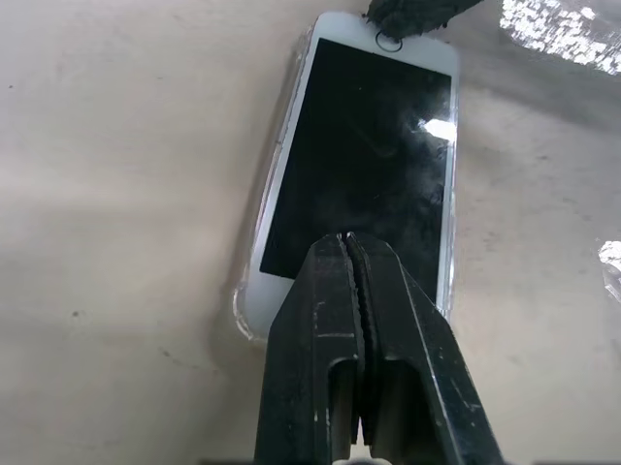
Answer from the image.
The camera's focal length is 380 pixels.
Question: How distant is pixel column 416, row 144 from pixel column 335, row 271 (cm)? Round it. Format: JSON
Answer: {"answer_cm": 7}

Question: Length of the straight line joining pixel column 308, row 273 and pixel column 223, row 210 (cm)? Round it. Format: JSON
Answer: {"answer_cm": 5}

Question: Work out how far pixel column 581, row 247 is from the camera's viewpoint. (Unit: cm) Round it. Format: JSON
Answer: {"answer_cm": 13}

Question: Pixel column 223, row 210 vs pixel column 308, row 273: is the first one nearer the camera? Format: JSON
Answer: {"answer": false}

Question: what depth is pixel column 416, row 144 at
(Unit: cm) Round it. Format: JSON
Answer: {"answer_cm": 12}

